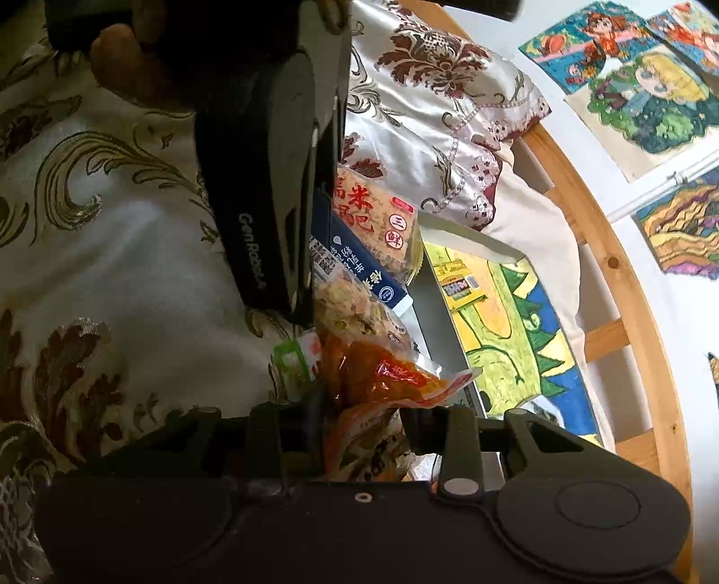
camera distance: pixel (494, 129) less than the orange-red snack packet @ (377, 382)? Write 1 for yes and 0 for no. 0
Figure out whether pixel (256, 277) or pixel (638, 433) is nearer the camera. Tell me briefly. Pixel (256, 277) is closer.
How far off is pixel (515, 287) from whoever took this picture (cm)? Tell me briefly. Close to 43.4 cm.
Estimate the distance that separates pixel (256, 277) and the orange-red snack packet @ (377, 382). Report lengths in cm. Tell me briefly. Approximately 6.2 cm.
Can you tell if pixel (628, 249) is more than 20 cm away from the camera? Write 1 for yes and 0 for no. 1
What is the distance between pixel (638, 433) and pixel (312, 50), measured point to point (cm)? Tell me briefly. Best guess: 60.0 cm.
